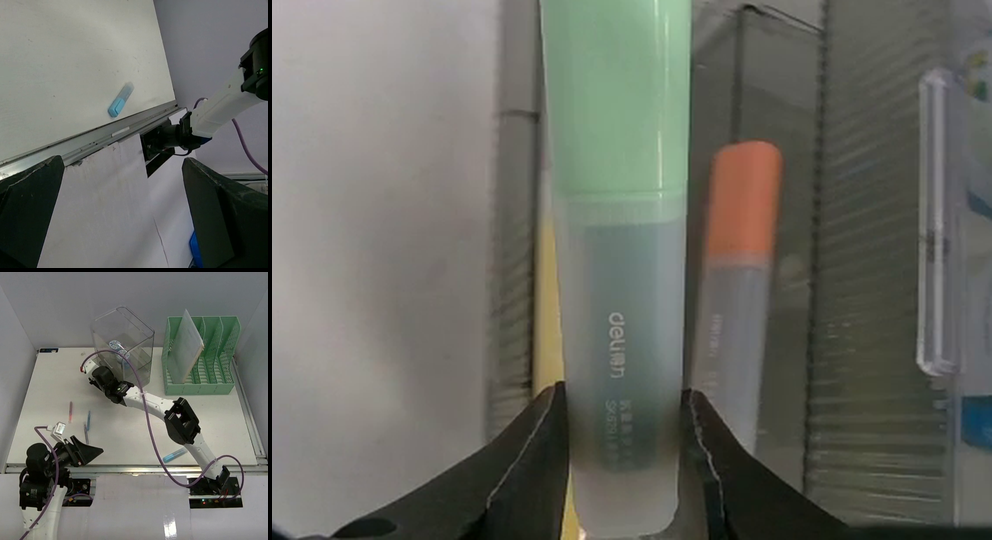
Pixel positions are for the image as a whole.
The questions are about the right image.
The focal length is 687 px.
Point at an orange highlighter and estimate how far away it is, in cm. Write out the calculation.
Position in the image: (735, 285)
Edges: (701, 291), (768, 298)
Apparent size = √((768 - 701)² + (298 - 291)²) = 67 px
Real size ≈ 2.3 cm
Depth = focal length × real size / apparent size = 687 × 2.3 / 67 = 23.6 cm
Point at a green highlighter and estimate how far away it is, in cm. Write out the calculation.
Position in the image: (613, 198)
Edges: (555, 232), (684, 226)
Apparent size = √((684 - 555)² + (232 - 226)²) = 129 px
Real size ≈ 2.5 cm
Depth = focal length × real size / apparent size = 687 × 2.5 / 129 = 13.3 cm
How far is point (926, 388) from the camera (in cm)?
15.2
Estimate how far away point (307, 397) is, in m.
0.230
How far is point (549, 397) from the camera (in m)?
0.135
